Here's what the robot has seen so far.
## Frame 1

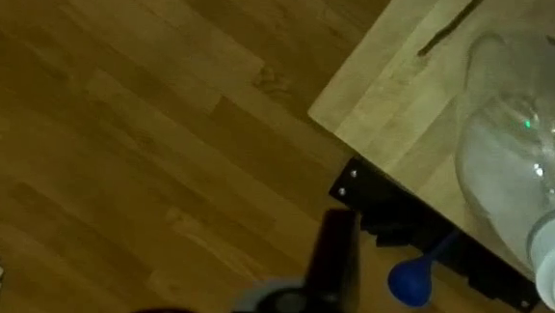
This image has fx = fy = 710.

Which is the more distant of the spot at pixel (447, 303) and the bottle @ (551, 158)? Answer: Looks like the spot at pixel (447, 303).
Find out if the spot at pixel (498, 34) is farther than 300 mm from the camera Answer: yep
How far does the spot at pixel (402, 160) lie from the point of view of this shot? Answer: 469 mm or so.
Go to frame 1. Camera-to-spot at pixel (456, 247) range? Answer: 1189 mm.
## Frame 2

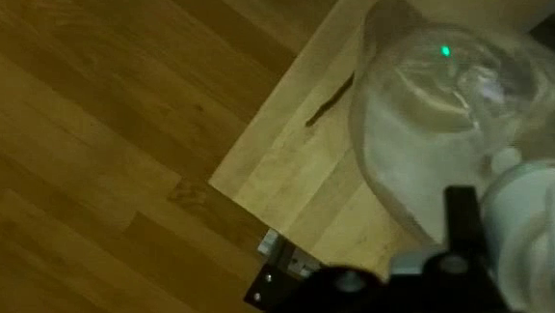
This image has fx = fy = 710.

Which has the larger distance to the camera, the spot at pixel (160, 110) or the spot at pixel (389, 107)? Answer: The farther one is the spot at pixel (160, 110).
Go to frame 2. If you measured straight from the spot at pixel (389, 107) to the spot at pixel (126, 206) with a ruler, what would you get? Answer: Around 1418 mm, point to point.
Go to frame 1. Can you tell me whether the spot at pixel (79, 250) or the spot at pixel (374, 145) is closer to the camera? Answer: Going with the spot at pixel (374, 145).
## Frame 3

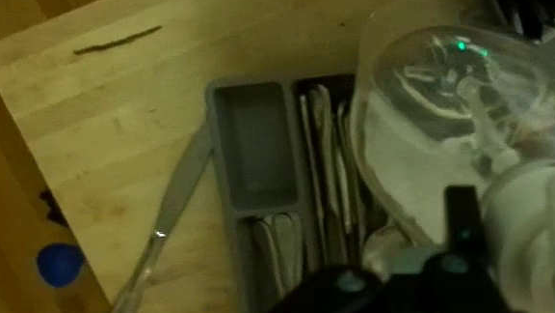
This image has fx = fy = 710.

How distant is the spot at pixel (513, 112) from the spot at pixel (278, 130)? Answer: ~478 mm
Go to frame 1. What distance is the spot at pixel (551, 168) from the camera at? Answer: It's about 255 mm away.
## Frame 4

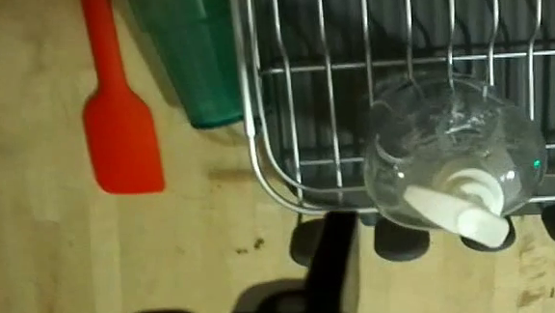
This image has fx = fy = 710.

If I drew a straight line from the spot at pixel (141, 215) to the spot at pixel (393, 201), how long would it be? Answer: Close to 271 mm.
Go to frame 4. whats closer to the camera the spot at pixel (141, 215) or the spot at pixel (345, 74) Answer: The nearer one is the spot at pixel (345, 74).
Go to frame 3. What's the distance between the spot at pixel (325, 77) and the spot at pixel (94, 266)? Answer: It comes to 299 mm.
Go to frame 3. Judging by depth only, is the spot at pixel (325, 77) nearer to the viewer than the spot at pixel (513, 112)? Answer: nope
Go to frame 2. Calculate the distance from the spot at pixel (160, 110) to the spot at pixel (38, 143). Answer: 262 mm or so.
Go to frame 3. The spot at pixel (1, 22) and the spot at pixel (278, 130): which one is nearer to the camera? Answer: Going with the spot at pixel (278, 130).
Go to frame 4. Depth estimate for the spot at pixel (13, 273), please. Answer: Its depth is about 669 mm.
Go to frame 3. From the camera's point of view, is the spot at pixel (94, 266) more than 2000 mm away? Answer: nope
